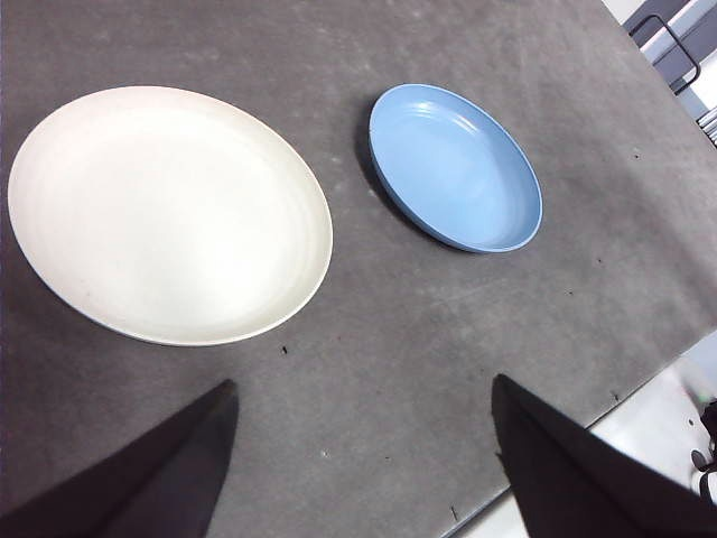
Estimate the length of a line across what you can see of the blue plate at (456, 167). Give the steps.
Actual size ~ 19.9 cm
Opposite edges: (380, 97), (525, 243)
Size in pixels = sqrt((525 - 380)**2 + (243 - 97)**2) = 206 px
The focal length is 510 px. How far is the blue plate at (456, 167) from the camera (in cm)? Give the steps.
Depth = focal length * actual size / size in pixels = 510 * 19.9 / 206 = 49.3 cm
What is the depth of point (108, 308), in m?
0.29
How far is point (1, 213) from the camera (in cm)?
30.4
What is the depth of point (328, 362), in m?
0.36
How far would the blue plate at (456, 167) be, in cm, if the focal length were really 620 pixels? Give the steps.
Depth = focal length * actual size / size in pixels = 620 * 19.9 / 206 = 59.9 cm
